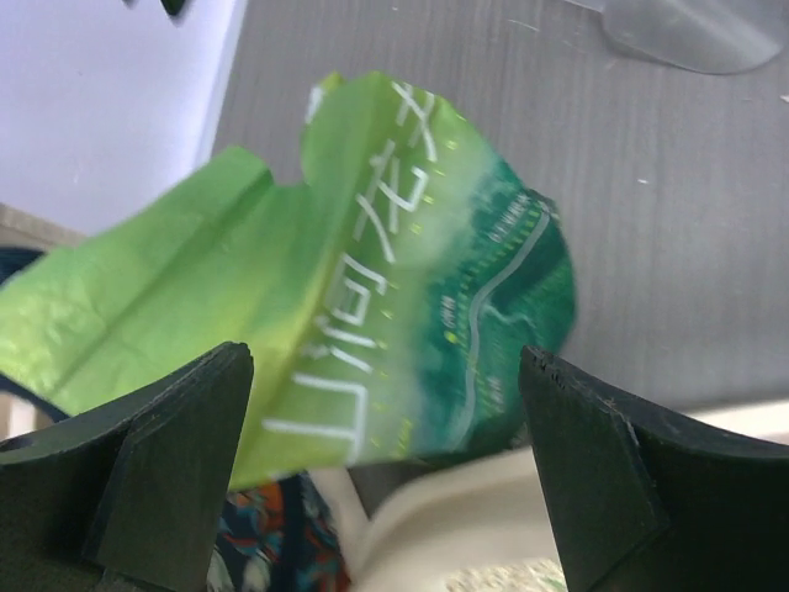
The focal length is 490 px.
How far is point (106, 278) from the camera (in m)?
0.176
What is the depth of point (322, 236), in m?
0.190
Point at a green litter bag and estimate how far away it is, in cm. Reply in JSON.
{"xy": [385, 284], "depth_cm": 21.7}
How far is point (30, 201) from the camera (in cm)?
39.9
